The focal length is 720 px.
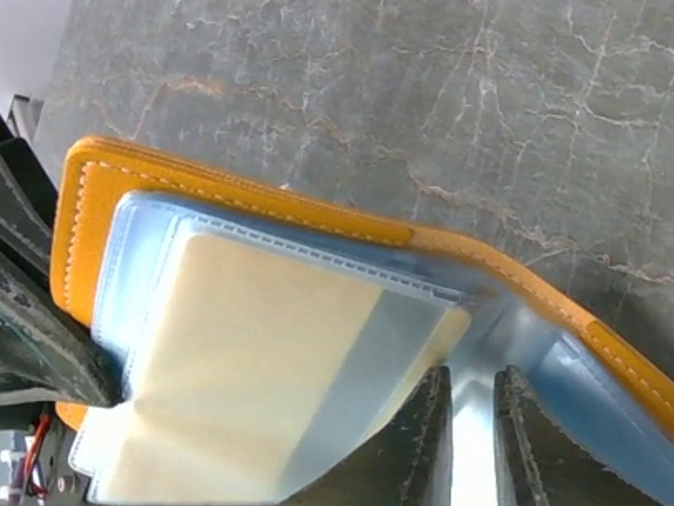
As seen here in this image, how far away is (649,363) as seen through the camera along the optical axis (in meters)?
0.128

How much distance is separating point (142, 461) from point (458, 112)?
122 millimetres

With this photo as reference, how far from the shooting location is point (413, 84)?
224mm

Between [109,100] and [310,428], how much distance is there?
14.60 inches

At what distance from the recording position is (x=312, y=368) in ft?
0.450

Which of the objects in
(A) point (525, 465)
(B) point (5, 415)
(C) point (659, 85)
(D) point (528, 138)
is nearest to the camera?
(A) point (525, 465)

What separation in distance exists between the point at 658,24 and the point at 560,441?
105mm

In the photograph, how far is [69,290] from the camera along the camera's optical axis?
0.146 m

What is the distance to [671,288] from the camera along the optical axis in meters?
0.140

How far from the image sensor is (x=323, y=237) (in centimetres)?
12.8

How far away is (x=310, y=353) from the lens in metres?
0.136

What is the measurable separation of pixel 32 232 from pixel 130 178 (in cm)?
5.4

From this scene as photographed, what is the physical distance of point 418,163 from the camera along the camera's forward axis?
0.216m

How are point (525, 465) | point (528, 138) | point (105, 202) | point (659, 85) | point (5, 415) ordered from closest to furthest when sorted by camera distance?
1. point (525, 465)
2. point (105, 202)
3. point (659, 85)
4. point (528, 138)
5. point (5, 415)

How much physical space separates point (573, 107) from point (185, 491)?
12.4cm

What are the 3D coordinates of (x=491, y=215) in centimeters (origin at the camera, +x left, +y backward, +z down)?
(-4.1, -18.7, -1.0)

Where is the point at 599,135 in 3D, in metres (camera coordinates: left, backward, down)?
(-0.061, -0.162, -0.028)

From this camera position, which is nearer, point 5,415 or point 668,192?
point 668,192

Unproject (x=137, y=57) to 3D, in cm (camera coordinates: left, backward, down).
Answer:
(10.8, -43.9, -10.9)

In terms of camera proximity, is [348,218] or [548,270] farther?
[548,270]

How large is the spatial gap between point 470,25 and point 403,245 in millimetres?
101

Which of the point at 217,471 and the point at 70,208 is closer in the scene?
the point at 70,208

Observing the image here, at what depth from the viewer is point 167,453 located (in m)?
0.153
